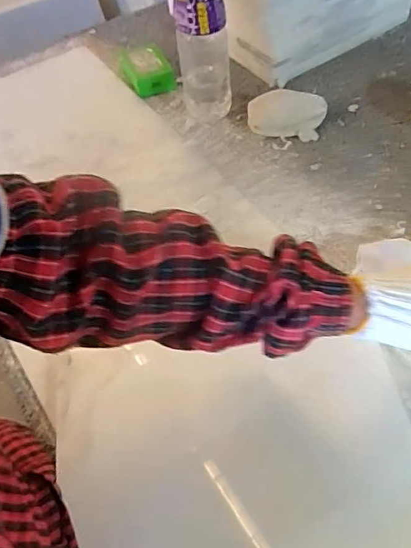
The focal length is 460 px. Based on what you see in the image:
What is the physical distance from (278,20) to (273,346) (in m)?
0.533

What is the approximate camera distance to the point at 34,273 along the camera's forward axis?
27.0cm

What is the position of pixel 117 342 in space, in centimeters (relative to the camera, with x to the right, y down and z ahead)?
(-5.9, 4.8, 33.4)

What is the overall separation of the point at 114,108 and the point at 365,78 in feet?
1.252

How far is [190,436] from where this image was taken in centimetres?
41.7

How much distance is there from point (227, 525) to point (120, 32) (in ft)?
2.593

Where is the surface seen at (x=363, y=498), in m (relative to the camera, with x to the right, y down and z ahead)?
(0.129, 0.182, 0.358)

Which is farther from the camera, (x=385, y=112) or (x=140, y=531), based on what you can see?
(x=385, y=112)

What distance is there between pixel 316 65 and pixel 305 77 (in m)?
0.033

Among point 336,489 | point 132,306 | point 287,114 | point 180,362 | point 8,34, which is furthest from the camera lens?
point 8,34

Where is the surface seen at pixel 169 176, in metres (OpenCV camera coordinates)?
(-0.041, -0.125, 0.606)

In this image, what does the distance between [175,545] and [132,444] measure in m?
0.089

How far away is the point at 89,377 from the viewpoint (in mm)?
455

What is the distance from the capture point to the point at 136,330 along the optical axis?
32.8cm

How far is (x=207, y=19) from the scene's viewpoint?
0.565m

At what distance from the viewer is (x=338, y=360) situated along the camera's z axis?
0.427m

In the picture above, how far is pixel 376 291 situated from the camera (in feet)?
1.019

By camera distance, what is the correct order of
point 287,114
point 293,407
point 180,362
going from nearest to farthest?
point 293,407, point 180,362, point 287,114

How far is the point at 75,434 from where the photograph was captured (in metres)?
0.425

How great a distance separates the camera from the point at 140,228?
312 mm

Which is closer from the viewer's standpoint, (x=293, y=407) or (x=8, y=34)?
(x=293, y=407)

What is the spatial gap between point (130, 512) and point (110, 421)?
0.079 meters

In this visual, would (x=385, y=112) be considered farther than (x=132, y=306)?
Yes
